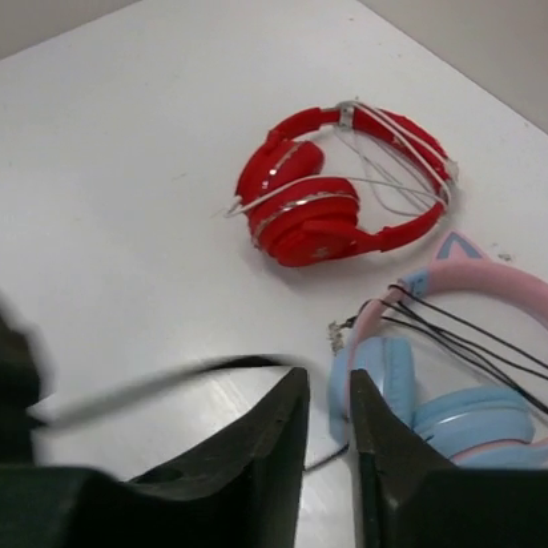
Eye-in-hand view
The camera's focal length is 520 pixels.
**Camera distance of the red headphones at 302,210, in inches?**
15.6 inches from the camera.

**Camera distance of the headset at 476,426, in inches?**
12.1 inches from the camera.

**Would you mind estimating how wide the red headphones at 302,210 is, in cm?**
It's about 19.1 centimetres across.

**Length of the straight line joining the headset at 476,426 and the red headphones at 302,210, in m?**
Approximately 0.203 metres.

